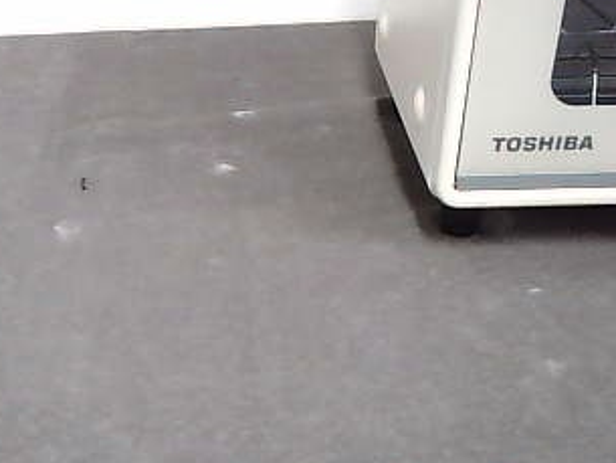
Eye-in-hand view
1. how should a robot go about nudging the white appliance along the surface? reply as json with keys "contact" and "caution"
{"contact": "push low on the solid white side panel", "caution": "go slowly, avoid pressing on the window, and make sure it isn't hot first"}
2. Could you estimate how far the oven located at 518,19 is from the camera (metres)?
0.373 metres
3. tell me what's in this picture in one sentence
the lower corner of a white toshiba appliance with a dark window stands on a mostly bare grey surface with a few pale spots and a small dark mark.
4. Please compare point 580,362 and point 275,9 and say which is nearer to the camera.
Point 580,362
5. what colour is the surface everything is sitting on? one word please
grey
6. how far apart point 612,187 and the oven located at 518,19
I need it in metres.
0.088 metres
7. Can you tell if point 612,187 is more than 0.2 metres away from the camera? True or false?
True
